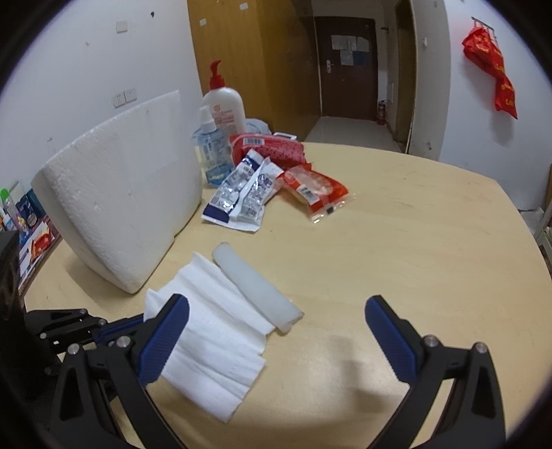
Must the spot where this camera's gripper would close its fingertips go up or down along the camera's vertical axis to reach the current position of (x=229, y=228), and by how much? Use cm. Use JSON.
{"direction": "up", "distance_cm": 4.4}

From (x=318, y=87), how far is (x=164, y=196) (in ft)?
12.81

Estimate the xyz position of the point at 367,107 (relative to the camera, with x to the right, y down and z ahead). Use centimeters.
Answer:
(162.7, -229.2, 303.9)

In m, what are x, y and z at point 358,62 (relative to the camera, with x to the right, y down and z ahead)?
(1.401, -2.948, 2.502)

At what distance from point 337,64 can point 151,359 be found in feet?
13.52

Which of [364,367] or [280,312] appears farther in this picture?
[280,312]

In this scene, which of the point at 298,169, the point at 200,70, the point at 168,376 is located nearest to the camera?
the point at 168,376

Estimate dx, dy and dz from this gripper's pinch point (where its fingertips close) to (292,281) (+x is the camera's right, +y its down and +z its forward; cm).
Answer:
(1.2, 0.4, 5.3)

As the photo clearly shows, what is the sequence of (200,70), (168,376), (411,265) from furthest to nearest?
(200,70), (411,265), (168,376)

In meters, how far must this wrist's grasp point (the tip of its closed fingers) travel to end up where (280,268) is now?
0.07

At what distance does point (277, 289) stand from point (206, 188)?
221 millimetres

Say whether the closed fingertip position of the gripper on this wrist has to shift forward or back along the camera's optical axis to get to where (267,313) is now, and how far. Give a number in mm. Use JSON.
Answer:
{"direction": "forward", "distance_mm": 27}

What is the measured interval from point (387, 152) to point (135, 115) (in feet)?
1.39

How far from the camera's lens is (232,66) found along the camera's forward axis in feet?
3.93

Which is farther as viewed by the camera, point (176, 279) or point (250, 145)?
point (250, 145)

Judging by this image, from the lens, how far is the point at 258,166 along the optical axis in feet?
0.93

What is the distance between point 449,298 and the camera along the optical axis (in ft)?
0.46

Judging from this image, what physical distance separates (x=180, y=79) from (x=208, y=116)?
1468 mm

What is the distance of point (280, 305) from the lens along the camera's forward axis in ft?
0.51

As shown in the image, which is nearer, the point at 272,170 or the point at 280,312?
the point at 280,312

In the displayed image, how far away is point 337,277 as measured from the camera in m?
0.18

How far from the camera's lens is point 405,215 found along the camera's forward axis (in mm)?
226

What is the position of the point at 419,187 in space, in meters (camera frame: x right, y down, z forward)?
(0.223, -0.075, 0.269)

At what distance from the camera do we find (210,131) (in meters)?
0.27

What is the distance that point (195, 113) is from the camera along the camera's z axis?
1.41 metres

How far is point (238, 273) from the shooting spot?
0.594 ft

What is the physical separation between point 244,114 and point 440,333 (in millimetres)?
402
